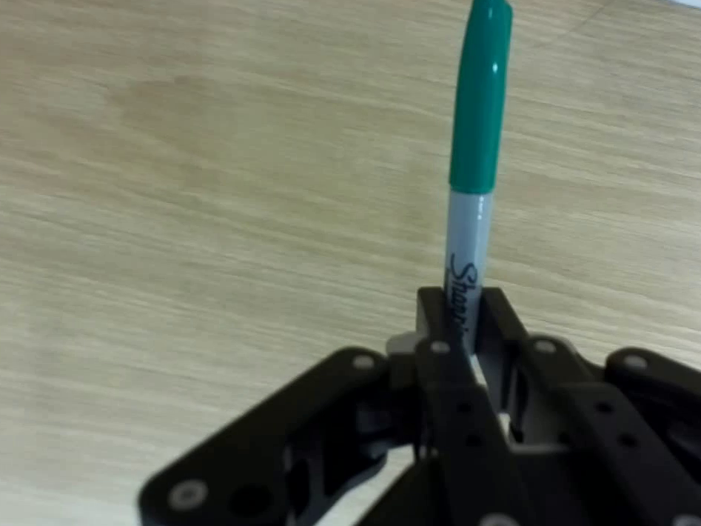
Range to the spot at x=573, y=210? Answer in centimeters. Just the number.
24.7
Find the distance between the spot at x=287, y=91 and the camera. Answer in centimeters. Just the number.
22.8
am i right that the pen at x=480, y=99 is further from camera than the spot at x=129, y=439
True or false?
False.
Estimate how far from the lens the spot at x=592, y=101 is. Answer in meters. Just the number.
0.227
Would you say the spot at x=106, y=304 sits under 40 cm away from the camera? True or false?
True.
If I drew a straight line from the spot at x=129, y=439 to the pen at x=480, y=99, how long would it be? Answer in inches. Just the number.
10.8
